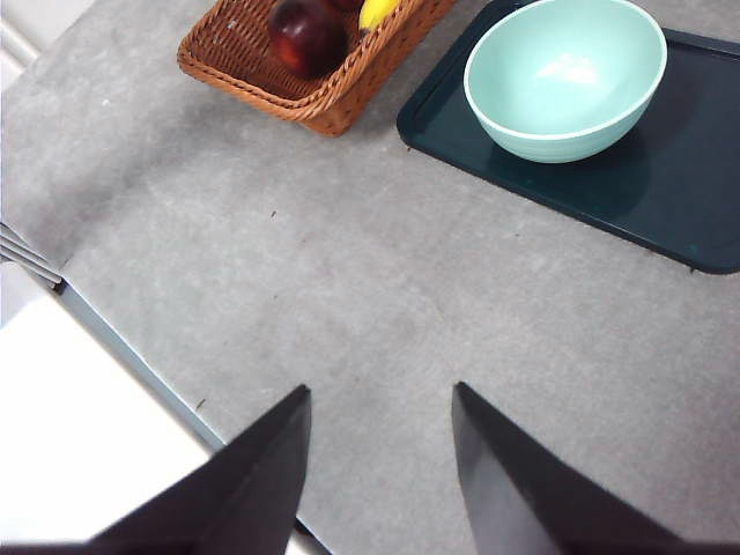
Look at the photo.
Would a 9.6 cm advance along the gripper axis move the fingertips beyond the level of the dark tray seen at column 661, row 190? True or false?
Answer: false
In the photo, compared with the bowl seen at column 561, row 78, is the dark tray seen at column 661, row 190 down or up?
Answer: down
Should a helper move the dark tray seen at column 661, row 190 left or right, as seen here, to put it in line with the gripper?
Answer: left
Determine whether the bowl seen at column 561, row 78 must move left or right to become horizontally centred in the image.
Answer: left
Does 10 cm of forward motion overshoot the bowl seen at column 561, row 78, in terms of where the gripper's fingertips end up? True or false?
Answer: false
